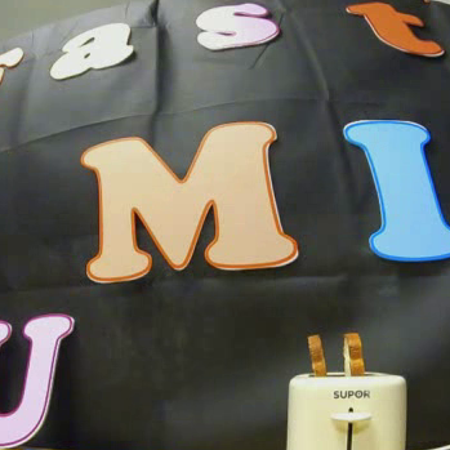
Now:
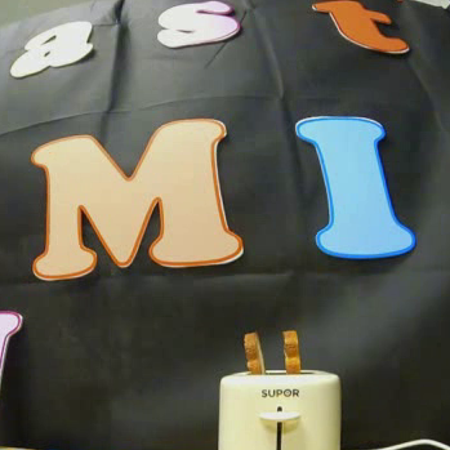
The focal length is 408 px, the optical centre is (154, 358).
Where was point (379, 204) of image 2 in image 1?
[429, 207]
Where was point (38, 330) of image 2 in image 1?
[90, 333]
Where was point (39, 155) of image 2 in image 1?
[89, 157]
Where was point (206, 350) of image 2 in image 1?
[263, 352]
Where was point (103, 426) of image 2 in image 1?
[156, 428]
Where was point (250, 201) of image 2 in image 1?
[303, 204]
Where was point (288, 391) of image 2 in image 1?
[359, 392]
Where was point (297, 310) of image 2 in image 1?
[352, 312]
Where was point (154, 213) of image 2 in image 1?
[208, 216]
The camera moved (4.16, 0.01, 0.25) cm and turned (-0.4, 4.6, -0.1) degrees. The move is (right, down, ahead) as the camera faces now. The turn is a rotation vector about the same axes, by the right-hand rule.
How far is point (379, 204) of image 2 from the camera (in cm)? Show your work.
Same point in image 1: (429, 207)
Lens distortion: too large to triangulate
Depth ≈ 55.3 cm
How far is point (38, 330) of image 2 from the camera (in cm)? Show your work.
Same point in image 1: (90, 333)
Lens distortion: too large to triangulate
Depth ≈ 78.6 cm
